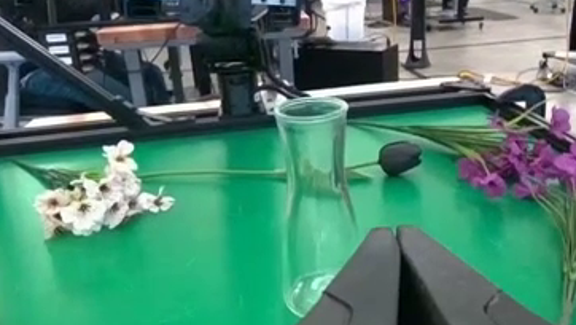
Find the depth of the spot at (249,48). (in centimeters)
Somewhere near 69.3 centimeters.
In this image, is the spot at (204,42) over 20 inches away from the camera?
Yes.
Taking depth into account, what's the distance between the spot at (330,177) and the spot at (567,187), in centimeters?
approx 26.6 centimeters
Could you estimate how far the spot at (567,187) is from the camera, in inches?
Estimated at 17.7 inches.
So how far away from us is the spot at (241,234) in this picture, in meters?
Its depth is about 0.463 meters.
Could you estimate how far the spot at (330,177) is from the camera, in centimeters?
Its depth is about 31.7 centimeters.
